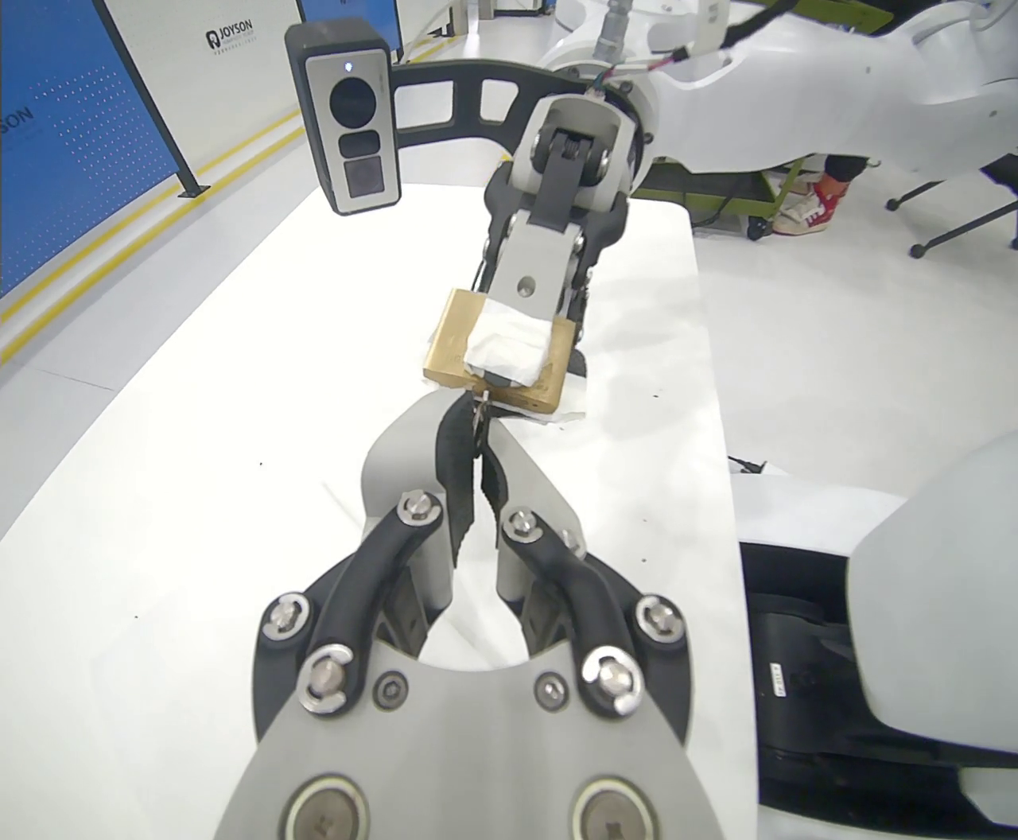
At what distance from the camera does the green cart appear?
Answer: 1.44 metres
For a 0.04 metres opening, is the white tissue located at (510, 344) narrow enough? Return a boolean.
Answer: True
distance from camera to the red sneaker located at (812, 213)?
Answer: 1.52 metres
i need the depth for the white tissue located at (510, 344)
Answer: 0.11 metres
